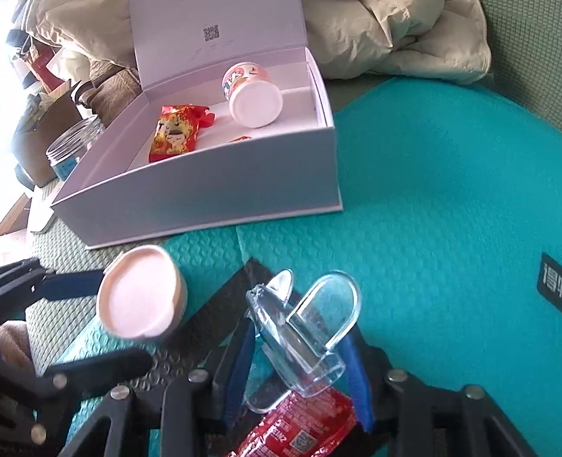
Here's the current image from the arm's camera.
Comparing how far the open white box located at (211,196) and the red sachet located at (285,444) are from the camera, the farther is the open white box.
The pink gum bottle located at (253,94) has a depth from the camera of 220 millimeters.
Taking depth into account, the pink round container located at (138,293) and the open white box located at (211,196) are 71 millimeters apart.
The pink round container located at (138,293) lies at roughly 131 millimeters from the camera.
